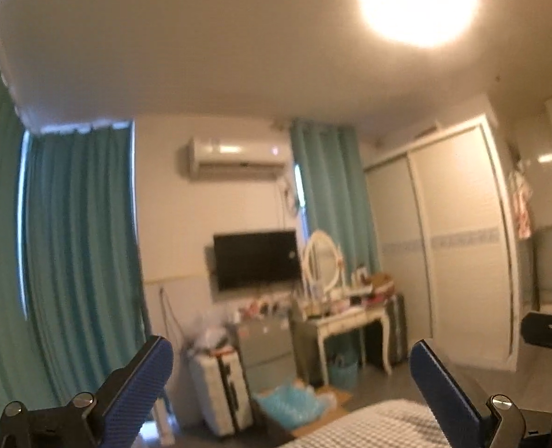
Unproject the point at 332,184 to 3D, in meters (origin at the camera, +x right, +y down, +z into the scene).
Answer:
(0.540, -0.384, 2.737)

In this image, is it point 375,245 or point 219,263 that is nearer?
point 219,263

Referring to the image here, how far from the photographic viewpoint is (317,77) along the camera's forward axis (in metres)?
2.049

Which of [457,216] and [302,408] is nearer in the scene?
[302,408]

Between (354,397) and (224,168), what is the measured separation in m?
2.049

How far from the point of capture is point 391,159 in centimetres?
261.7

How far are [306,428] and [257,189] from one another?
184.3 cm

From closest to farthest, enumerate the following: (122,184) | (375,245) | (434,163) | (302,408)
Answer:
1. (302,408)
2. (122,184)
3. (434,163)
4. (375,245)

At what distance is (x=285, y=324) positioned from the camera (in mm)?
1909

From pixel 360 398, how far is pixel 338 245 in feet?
4.458

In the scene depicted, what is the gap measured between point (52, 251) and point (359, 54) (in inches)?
101.31

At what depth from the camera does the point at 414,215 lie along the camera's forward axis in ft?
7.998

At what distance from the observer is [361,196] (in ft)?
9.432

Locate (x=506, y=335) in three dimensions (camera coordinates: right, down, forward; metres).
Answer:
(1.781, 0.802, 1.562)

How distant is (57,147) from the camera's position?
1721 millimetres

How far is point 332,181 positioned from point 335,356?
1620mm

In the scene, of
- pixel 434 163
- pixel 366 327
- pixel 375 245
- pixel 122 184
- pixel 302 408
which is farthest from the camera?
pixel 375 245

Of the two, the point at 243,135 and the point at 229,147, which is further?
the point at 243,135

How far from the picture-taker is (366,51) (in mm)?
1730

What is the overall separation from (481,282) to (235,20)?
250.0 cm

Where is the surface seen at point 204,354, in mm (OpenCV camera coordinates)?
(-463, 810, 1646)

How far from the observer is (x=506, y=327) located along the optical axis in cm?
157.9

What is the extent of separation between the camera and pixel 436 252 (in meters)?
2.218
